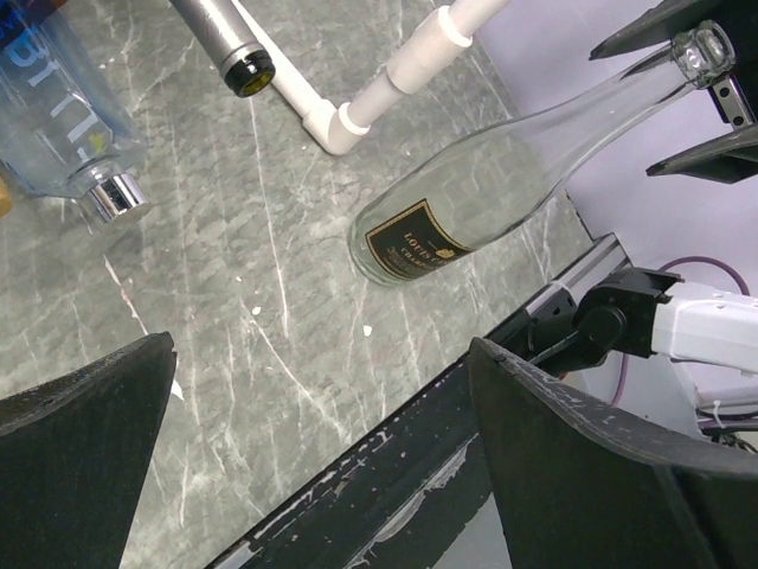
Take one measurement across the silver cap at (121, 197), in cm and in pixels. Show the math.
Actual span: about 3.0 cm
Edge pixels: (100, 219), (137, 182)
Apparent span = sqrt((137 - 100)^2 + (219 - 182)^2) = 52 px
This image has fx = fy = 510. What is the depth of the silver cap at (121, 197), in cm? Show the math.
Depth = focal length * actual span / apparent span = 510 * 3.0 / 52 = 29.4 cm
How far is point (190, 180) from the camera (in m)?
0.410
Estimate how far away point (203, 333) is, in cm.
37.9
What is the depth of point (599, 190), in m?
0.743
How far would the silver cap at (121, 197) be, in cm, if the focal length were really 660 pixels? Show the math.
Depth = focal length * actual span / apparent span = 660 * 3.0 / 52 = 38.1 cm
